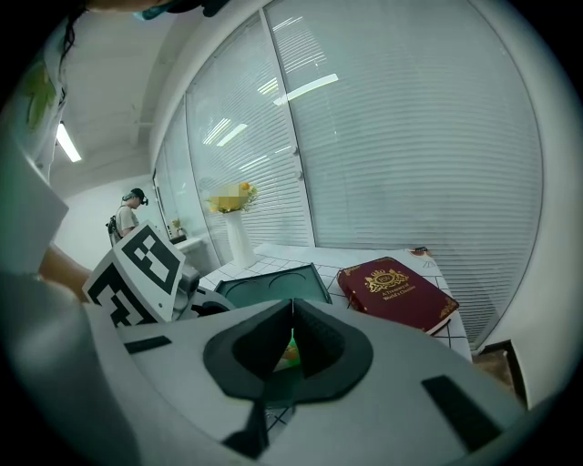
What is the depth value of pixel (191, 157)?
Around 1.031 m.
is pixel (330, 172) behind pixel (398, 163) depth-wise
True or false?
True.
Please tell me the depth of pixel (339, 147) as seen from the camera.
Around 0.462 m.
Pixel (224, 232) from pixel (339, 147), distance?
Around 1.003 m.
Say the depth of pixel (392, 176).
Around 0.400 m.
